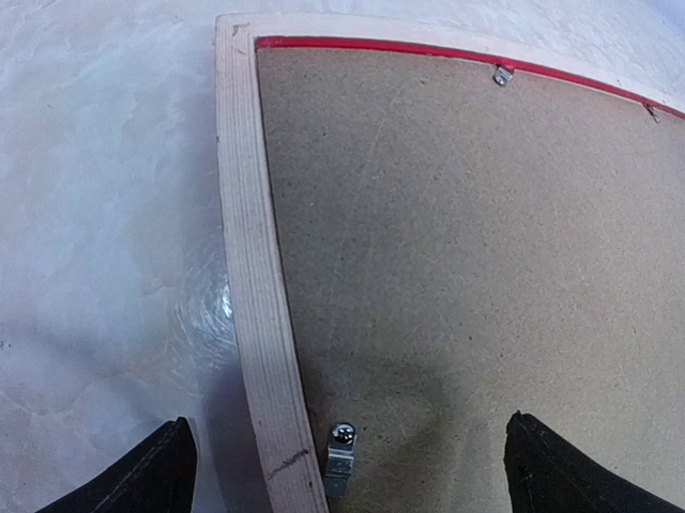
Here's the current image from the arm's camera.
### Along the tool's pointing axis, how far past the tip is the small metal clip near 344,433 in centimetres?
In the pointing direction, the distance still to close between the jaws and the small metal clip near 344,433 is 0.7 cm.

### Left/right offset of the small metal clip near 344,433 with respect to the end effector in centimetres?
The side-to-side move that centers the gripper on the small metal clip near 344,433 is 0.1 cm to the left.

